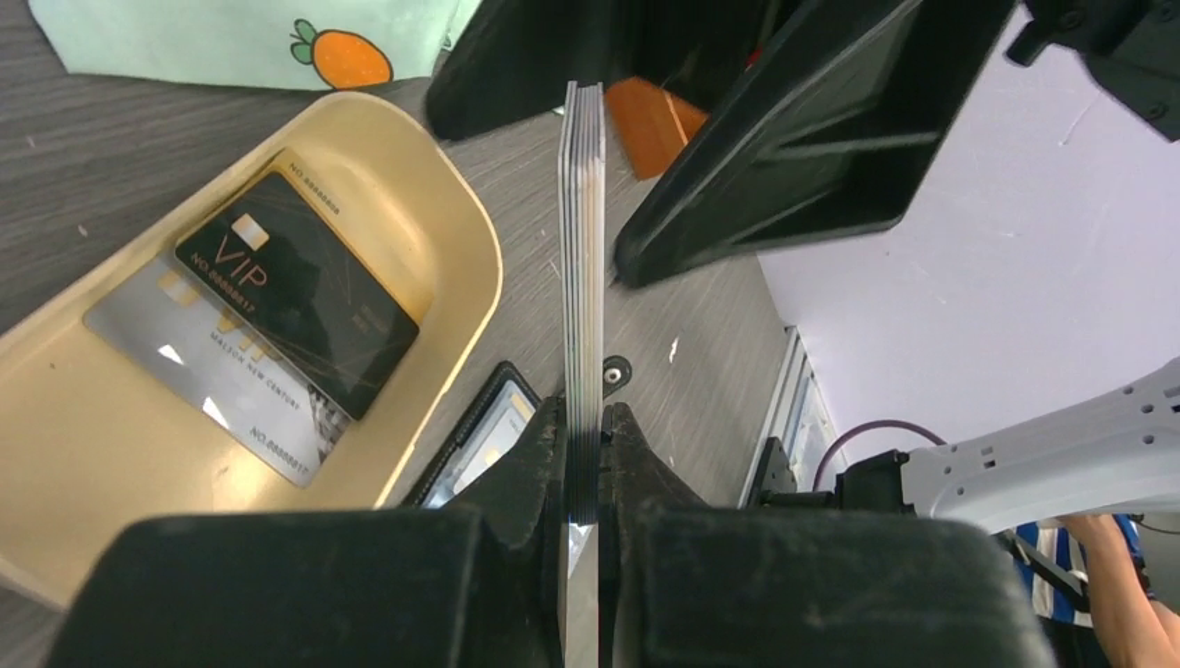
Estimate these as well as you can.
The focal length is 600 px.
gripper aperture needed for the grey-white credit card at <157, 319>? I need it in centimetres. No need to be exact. 3 cm.
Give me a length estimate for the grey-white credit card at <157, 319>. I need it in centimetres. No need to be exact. 8 cm.
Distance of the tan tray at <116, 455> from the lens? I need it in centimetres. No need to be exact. 17 cm.
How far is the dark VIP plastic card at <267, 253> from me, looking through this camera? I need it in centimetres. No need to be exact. 21 cm.
